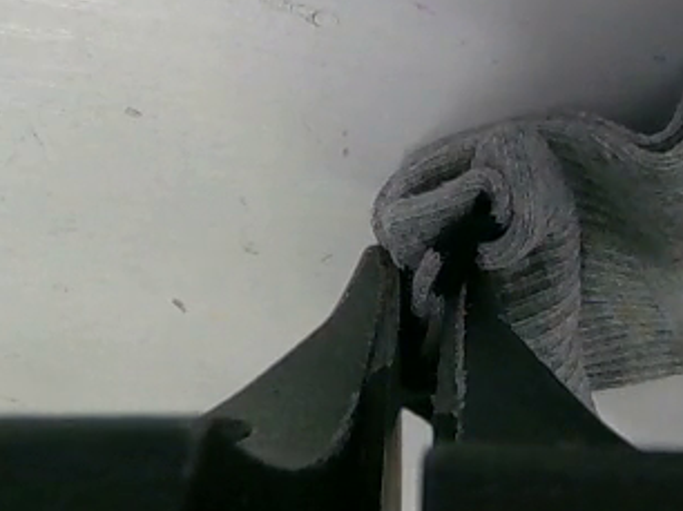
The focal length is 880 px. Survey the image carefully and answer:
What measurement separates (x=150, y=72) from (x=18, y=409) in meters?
0.113

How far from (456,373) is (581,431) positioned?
1.8 centimetres

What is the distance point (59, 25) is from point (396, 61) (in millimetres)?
50

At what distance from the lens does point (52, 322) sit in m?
0.193

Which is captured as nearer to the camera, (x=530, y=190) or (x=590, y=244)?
(x=530, y=190)

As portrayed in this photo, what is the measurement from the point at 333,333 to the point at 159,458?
0.071 meters

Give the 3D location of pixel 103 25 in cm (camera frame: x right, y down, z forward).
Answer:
(-3.5, -3.4, 13.3)

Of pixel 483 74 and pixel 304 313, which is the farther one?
pixel 304 313

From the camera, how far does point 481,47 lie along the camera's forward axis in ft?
0.426

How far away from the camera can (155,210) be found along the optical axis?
164mm

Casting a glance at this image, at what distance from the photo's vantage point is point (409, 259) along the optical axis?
0.458 ft

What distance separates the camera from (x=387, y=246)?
0.472ft

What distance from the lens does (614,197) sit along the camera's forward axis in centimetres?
14.3

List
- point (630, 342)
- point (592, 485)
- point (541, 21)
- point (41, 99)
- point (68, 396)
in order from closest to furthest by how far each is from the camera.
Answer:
point (592, 485) < point (541, 21) < point (41, 99) < point (630, 342) < point (68, 396)

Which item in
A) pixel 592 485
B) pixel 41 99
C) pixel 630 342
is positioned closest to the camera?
pixel 592 485

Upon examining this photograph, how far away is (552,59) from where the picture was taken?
0.130 metres

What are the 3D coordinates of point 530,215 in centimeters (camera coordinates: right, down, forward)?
(3.0, -0.6, 13.6)

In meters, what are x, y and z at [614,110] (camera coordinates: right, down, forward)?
(0.045, -0.024, 0.137)

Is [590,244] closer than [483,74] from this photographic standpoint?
No

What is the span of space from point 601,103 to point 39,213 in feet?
0.335

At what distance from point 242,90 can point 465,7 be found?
0.038m

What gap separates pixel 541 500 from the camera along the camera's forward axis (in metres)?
0.033

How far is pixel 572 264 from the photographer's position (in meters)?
0.149
